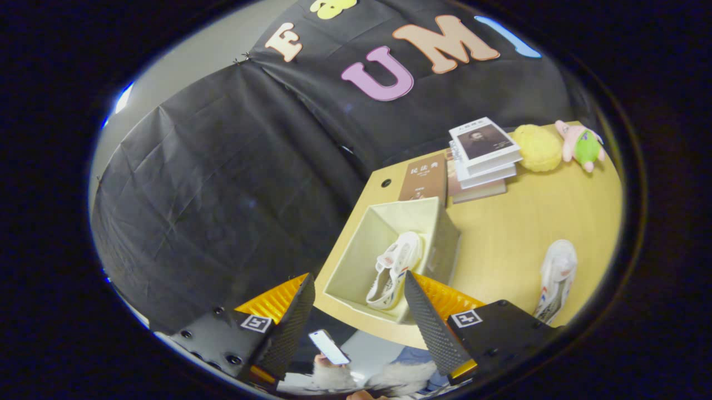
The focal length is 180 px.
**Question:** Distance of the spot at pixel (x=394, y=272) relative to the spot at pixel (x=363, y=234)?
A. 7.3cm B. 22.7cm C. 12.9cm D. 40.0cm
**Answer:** C

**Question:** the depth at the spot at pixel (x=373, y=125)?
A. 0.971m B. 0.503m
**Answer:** A

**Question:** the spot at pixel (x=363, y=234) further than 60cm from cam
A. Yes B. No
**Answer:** B

